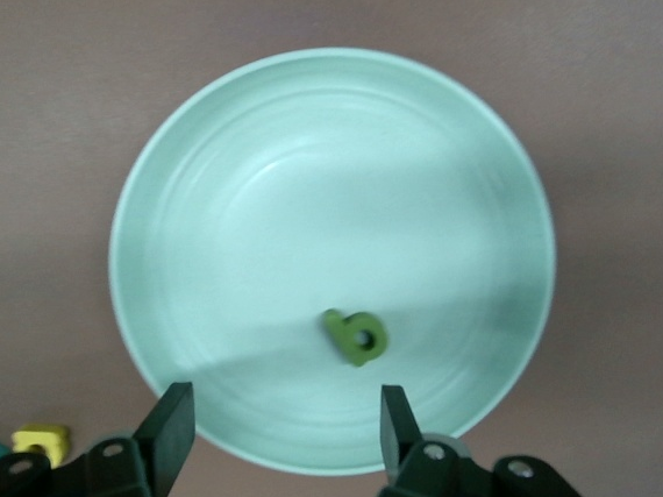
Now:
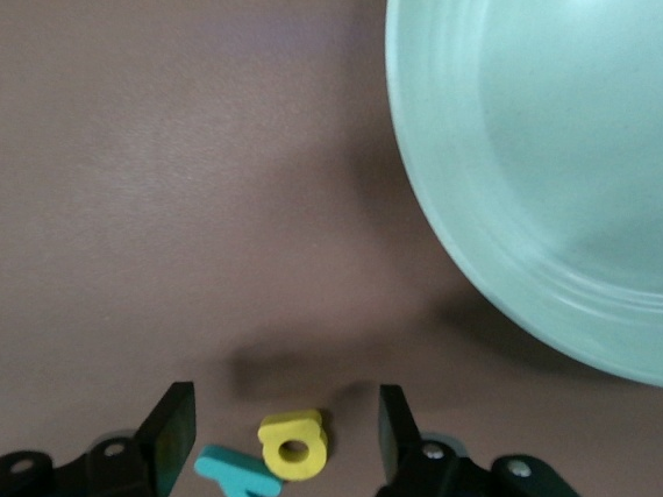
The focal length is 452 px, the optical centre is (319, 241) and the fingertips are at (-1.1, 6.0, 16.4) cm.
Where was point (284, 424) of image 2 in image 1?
[34, 432]
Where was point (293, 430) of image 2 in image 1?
[39, 437]
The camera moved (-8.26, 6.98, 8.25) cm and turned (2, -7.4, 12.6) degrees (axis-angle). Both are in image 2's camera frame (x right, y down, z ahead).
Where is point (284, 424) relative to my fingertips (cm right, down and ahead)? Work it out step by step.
Same point in image 1: (34, 432)
Lens distortion: small
Corrected for the turn = (34, 432) rotated by (-2, 7.4, -12.6) degrees = (152, 487)
Parallax in x = 152 - 284 = -132 px
Pixels from centre = 152 - 319 = -167 px
Depth = (focal length * move right - pixels from centre * move ahead) / parallax = (452 * (-8.26) - (-167) * 8.25) / (-132) = (-3733.52 - (-1377.75)) / (-132) = -2355.77 / (-132) = 17.8 cm
Right of the camera = (x - centre x) * depth / focal length = (284 - 319) * 17.8 / 452 = -1.4 cm
Down from the camera = (y - centre y) * depth / focal length = (424 - 241) * 17.8 / 452 = 7.2 cm
From the fingertips = (right, down, depth) - fingertips = (-1.4, 7.2, 17.8) - (-1.1, 6.0, 16.4) = (-0.3, 1.2, 1.4) cm
Would the fingertips close on that exact spot? maybe
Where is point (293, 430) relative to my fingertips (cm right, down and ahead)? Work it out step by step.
Same point in image 1: (39, 437)
Lens distortion: small
Corrected for the turn = (39, 437) rotated by (-2, 7.4, -12.6) degrees = (157, 491)
Parallax in x = 157 - 293 = -136 px
Pixels from centre = 157 - 319 = -162 px
Depth = (focal length * move right - pixels from centre * move ahead) / parallax = (452 * (-8.26) - (-162) * 8.25) / (-136) = (-3733.52 - (-1336.5)) / (-136) = -2397.02 / (-136) = 17.6 cm
Right of the camera = (x - centre x) * depth / focal length = (293 - 319) * 17.6 / 452 = -1.0 cm
Down from the camera = (y - centre y) * depth / focal length = (430 - 241) * 17.6 / 452 = 7.4 cm
From the fingertips = (right, down, depth) - fingertips = (-1.0, 7.4, 17.6) - (-1.1, 6.0, 16.4) = (0.1, 1.4, 1.2) cm
Would the fingertips close on that exact spot? maybe
